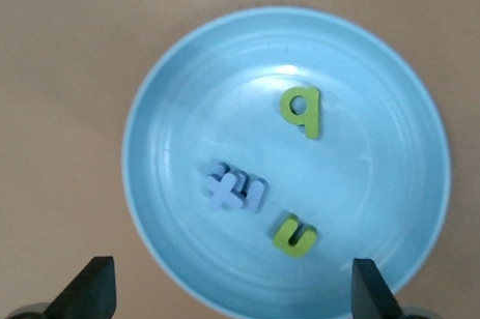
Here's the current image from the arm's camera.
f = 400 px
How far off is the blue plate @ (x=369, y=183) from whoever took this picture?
25.4 cm
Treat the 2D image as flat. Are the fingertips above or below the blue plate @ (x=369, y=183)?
below
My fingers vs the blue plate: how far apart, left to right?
right 8.1 cm
